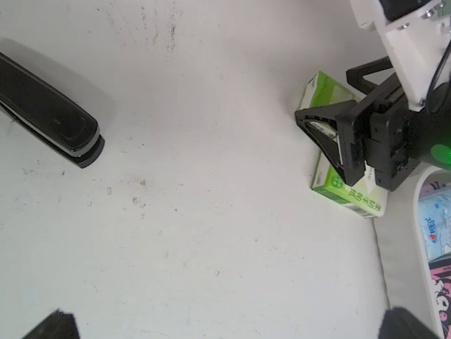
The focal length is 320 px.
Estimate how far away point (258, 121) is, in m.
0.331
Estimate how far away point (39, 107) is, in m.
0.226
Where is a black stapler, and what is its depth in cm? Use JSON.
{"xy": [30, 112], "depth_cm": 22.4}
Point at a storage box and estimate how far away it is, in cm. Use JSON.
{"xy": [399, 257], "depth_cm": 31.9}
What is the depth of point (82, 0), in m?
0.294
